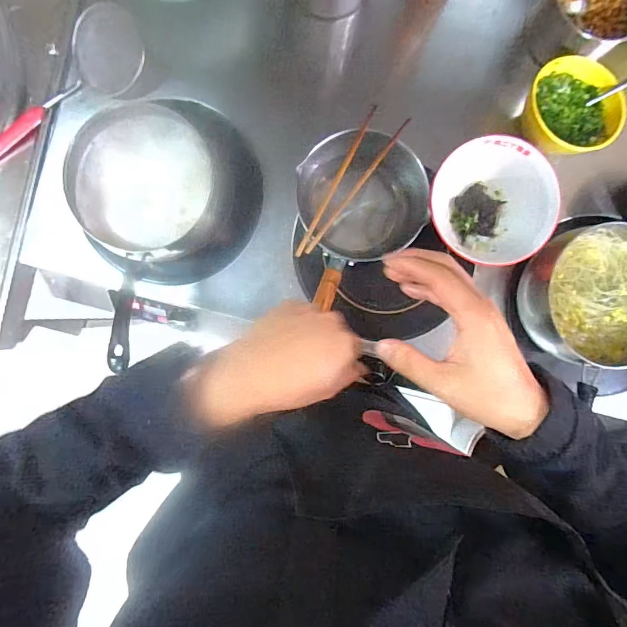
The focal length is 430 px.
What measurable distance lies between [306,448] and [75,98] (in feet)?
2.106

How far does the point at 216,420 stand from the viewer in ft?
1.044

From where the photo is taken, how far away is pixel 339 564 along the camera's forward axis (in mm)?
227

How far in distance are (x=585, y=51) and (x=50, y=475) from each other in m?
0.841

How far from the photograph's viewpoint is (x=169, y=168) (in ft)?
2.022

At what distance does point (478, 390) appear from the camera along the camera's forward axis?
303 millimetres

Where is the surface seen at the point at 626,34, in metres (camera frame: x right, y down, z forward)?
(0.438, -0.387, 0.601)

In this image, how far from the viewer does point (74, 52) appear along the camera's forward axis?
64.1 cm

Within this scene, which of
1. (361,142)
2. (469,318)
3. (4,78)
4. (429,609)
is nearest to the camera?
(429,609)

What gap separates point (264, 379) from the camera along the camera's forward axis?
0.334m

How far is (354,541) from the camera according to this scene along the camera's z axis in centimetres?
24.4

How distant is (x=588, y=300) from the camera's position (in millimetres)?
620

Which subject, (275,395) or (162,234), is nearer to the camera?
(275,395)

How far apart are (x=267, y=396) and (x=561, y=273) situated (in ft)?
1.641

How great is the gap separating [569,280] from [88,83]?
771mm

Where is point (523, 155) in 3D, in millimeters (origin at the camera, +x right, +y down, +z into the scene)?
(285, -213, 583)

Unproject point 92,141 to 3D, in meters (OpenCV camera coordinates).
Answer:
(-0.300, -0.233, 0.593)

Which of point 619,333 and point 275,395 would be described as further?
point 619,333

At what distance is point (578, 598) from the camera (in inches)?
8.99

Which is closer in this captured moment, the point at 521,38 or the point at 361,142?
the point at 361,142

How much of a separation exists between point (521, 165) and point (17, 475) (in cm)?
66.3

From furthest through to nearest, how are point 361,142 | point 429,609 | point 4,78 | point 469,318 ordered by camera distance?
point 4,78 → point 361,142 → point 469,318 → point 429,609

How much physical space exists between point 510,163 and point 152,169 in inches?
20.00
